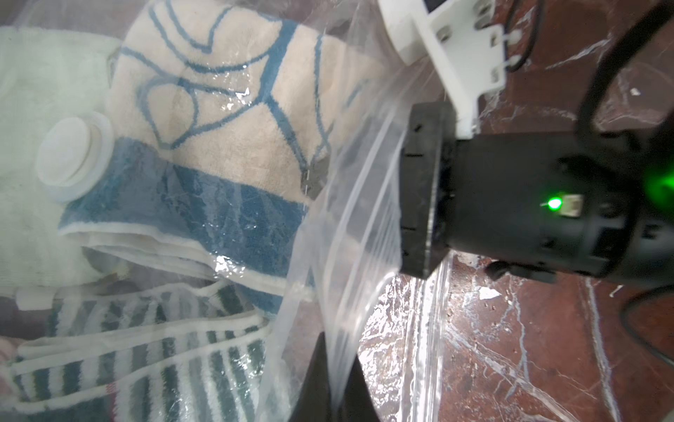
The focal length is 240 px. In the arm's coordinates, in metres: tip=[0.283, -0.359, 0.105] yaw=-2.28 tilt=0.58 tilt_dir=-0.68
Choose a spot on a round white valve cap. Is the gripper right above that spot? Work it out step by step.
Round white valve cap: pixel (71, 157)
Going straight down, the gripper lands at: (338, 290)
Offset right in the image ≈ -0.157 m
Offset up in the image ≈ 0.085 m
Image right, in the arm's axes = (cos(yaw), sin(yaw)) = (cos(-2.28), sin(-2.28)) = (-0.651, -0.759)
Image up, in the arm's axes = (-sin(yaw), cos(yaw)) = (0.759, -0.651)
Move = offset right * image right + offset up * image up = -0.157 * (-0.651, -0.759) + 0.085 * (0.759, -0.651) = (0.167, 0.064) m
Goal = tip + move = (0.283, -0.359) + (0.167, 0.064) = (0.450, -0.295) m
Distance to move = sqrt(0.167^2 + 0.064^2) = 0.179 m
Lined up (within 0.02 m)? 0.179 >= 0.02, so no
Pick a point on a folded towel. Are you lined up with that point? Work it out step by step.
Folded towel: pixel (219, 120)
Going straight down, the gripper lands at: (338, 290)
Offset right in the image ≈ -0.077 m
Offset up in the image ≈ 0.112 m
Image right, in the arm's axes = (cos(yaw), sin(yaw)) = (cos(-2.28), sin(-2.28)) = (-0.651, -0.759)
Image up, in the arm's axes = (-sin(yaw), cos(yaw)) = (0.759, -0.651)
Move = offset right * image right + offset up * image up = -0.077 * (-0.651, -0.759) + 0.112 * (0.759, -0.651) = (0.135, -0.014) m
Goal = tip + move = (0.283, -0.359) + (0.135, -0.014) = (0.418, -0.373) m
Distance to move = sqrt(0.135^2 + (-0.014)^2) = 0.136 m
Lined up (within 0.02 m)? 0.136 >= 0.02, so no
